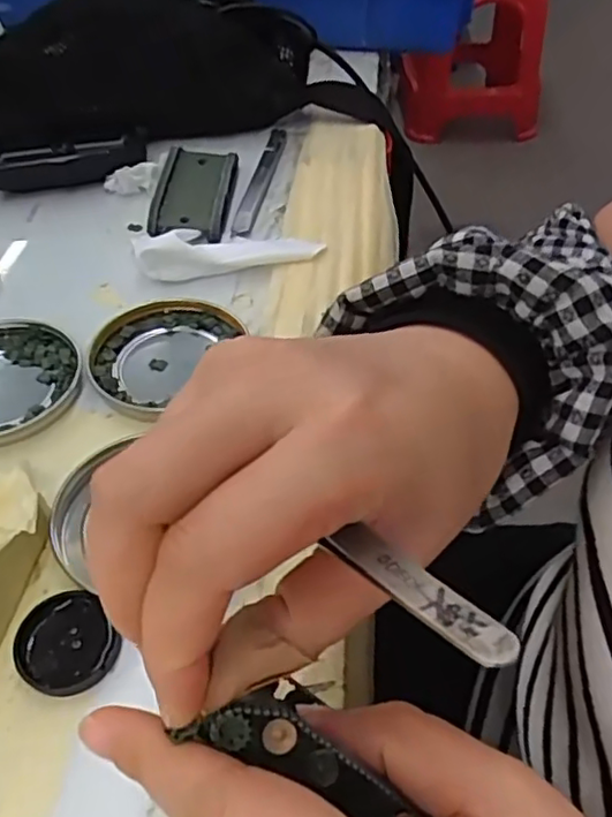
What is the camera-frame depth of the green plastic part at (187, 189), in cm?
44.8
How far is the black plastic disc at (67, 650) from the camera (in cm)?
25.0
